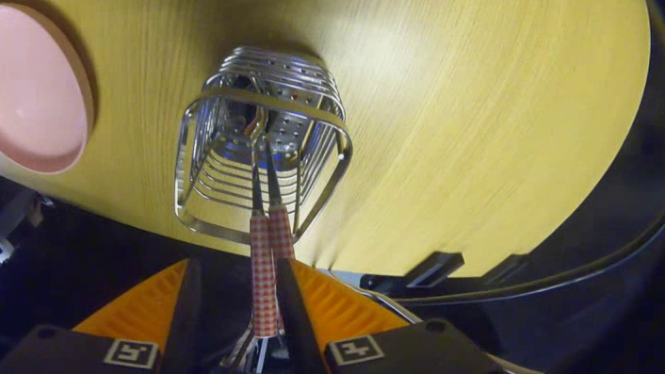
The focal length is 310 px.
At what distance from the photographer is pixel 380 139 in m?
0.237

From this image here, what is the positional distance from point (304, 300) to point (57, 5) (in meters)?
0.293

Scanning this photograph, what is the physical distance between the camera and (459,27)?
0.171m

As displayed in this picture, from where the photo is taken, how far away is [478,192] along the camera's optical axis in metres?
0.290

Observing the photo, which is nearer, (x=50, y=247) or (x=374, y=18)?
(x=374, y=18)

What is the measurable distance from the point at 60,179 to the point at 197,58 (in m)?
0.270

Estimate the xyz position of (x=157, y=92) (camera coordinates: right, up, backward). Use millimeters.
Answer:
(-131, 82, -198)

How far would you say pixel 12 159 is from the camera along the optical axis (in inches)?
8.38

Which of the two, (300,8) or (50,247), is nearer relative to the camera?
(300,8)

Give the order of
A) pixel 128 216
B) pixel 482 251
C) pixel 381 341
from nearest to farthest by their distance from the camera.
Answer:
pixel 381 341 < pixel 128 216 < pixel 482 251

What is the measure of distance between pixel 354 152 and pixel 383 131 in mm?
31

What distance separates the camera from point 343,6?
161 mm

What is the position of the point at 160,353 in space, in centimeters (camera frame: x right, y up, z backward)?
(-4.1, -5.6, -6.4)

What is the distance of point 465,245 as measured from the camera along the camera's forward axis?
1.202ft

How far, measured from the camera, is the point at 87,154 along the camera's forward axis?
241 millimetres

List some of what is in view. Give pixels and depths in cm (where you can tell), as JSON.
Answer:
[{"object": "wire cutlery holder", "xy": [262, 143]}, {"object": "pink plate", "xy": [20, 86], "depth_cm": 17.0}]

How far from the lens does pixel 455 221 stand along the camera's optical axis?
325mm

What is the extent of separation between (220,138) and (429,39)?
0.167 metres
